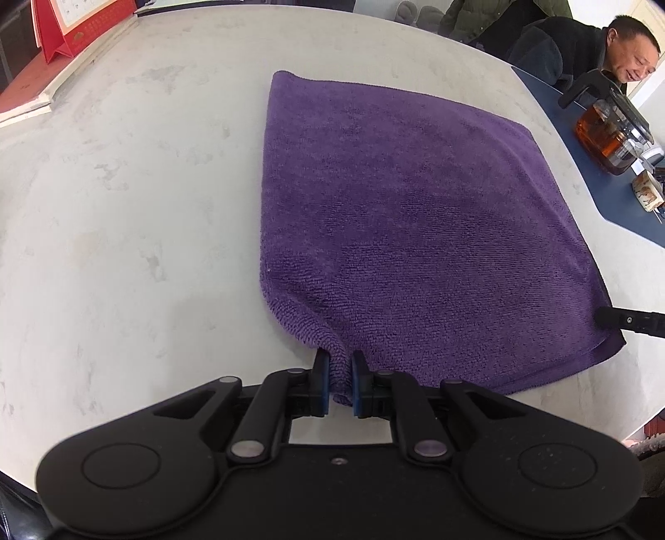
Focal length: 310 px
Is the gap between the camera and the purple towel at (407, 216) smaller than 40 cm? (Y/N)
Y
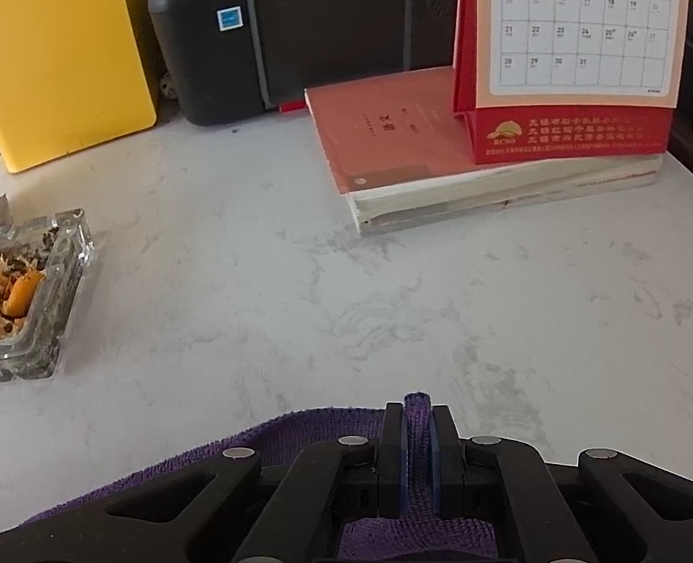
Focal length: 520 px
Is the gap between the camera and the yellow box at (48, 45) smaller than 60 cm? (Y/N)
Y
